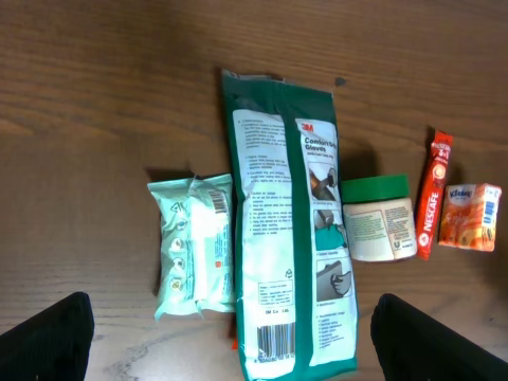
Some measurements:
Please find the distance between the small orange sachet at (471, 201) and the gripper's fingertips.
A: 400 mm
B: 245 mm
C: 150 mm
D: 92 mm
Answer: A: 400 mm
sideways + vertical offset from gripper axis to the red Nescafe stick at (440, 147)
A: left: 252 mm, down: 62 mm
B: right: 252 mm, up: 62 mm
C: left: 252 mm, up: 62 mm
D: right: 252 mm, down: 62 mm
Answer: D: right: 252 mm, down: 62 mm
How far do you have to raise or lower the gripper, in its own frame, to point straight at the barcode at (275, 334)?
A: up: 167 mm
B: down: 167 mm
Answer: B: down: 167 mm
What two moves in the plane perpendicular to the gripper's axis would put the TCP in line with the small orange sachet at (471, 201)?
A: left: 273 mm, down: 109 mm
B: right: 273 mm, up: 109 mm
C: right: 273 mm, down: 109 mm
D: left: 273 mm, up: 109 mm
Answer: C: right: 273 mm, down: 109 mm
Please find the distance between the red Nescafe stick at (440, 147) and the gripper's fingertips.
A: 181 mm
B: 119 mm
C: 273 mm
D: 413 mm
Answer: D: 413 mm
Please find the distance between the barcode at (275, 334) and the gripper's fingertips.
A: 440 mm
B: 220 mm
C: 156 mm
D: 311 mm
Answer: B: 220 mm
